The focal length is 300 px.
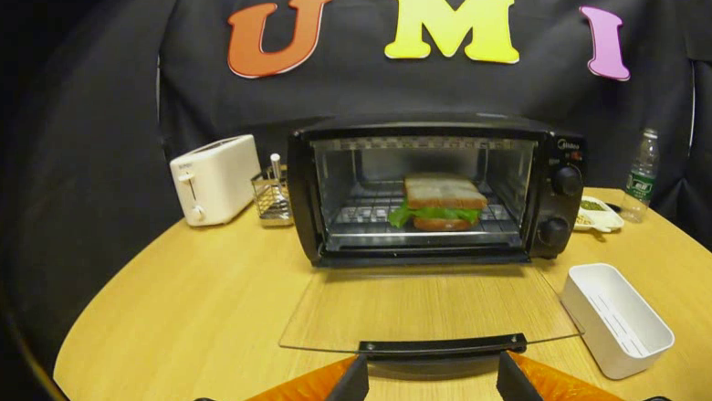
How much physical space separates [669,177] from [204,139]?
139.9 cm

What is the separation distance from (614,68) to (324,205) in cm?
81.4

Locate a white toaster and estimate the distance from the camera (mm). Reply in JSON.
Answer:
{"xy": [214, 178], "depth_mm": 484}

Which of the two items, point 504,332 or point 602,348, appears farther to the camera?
point 504,332

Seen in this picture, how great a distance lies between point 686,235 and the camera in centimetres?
26.7

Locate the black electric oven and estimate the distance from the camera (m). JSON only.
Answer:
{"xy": [433, 188], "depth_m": 0.350}

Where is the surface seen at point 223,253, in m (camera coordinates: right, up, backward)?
(-0.215, -0.084, -0.422)

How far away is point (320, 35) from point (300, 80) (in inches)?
5.69

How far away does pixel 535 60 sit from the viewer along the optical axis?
538 millimetres

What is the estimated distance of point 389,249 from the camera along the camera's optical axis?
1.072 ft

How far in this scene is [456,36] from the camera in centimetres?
57.1

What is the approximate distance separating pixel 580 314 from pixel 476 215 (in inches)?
6.78

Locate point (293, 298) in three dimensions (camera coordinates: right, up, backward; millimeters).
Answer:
(-75, -119, -306)

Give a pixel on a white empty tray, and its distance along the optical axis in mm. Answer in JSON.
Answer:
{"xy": [617, 321], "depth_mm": 171}

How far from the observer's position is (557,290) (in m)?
0.247

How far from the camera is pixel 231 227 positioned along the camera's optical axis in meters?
0.506

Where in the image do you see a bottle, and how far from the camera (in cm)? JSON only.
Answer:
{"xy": [642, 174], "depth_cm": 31.8}

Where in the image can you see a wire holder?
(273,197)

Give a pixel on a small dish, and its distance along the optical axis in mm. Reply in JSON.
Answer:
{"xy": [597, 216], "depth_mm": 361}

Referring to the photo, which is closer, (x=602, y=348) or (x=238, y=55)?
(x=602, y=348)

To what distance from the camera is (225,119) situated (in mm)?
717

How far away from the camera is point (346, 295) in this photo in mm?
300

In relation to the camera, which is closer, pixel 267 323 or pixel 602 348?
pixel 602 348
